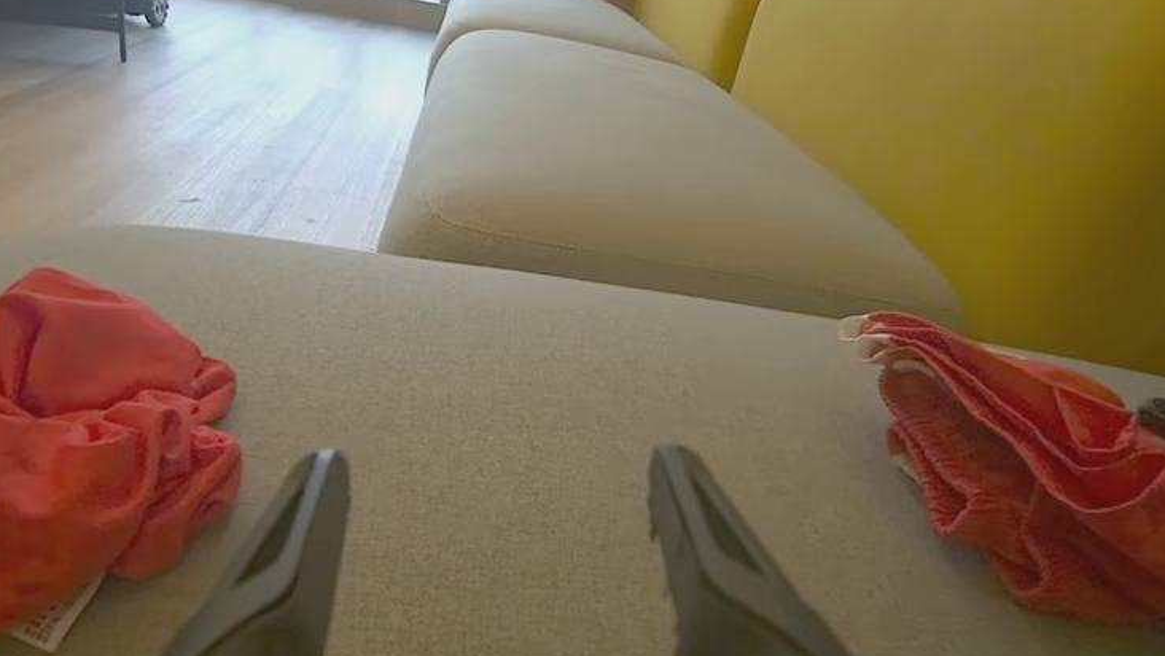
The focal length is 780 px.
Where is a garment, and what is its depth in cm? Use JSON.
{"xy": [1119, 535], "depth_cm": 26.3}
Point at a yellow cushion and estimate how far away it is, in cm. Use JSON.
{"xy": [1162, 121], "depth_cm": 63.0}
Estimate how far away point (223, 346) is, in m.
0.367
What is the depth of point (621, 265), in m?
0.700
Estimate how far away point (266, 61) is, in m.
2.568
